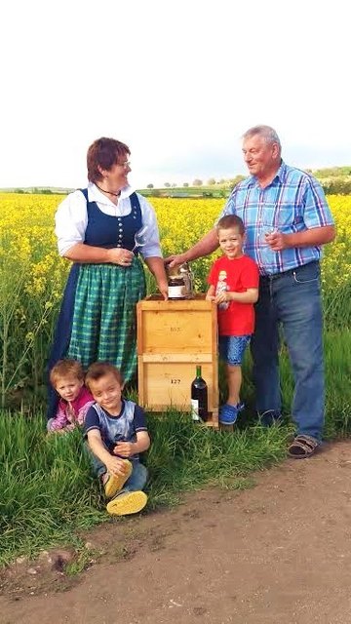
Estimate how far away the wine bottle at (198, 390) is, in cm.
500.4
